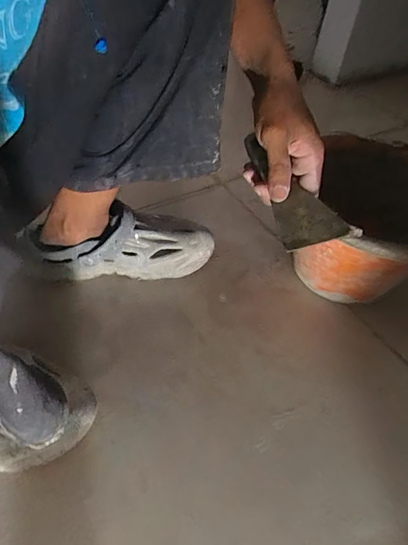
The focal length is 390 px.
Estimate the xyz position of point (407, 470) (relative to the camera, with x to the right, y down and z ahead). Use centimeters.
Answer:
(21.9, 21.3, 41.7)

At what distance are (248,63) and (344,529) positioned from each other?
1.538 ft

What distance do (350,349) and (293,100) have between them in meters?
0.333

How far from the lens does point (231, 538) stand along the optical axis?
0.365 m

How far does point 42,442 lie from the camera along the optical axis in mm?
308

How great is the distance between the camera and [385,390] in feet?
1.584

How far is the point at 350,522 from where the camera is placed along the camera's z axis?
0.380m

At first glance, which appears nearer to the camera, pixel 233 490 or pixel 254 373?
pixel 233 490

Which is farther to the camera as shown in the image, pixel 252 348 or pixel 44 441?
pixel 252 348

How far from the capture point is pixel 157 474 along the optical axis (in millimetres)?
393

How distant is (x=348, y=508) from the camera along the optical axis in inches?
15.31

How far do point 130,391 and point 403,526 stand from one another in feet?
1.019

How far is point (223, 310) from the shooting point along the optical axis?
21.63 inches

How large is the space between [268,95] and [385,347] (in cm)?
36.8

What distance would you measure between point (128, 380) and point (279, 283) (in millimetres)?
272

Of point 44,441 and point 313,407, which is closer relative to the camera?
point 44,441

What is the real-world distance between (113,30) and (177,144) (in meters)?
0.143

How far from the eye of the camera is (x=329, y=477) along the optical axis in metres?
0.409

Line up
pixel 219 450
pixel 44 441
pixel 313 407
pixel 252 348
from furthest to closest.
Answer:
pixel 252 348 → pixel 313 407 → pixel 219 450 → pixel 44 441

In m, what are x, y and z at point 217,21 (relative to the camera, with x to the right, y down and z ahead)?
(0.013, -0.240, 0.371)

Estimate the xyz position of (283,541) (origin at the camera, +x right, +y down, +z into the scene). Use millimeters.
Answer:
(76, 254, 367)

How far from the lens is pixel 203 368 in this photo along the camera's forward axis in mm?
480

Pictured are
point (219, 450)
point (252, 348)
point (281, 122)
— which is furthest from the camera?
point (252, 348)
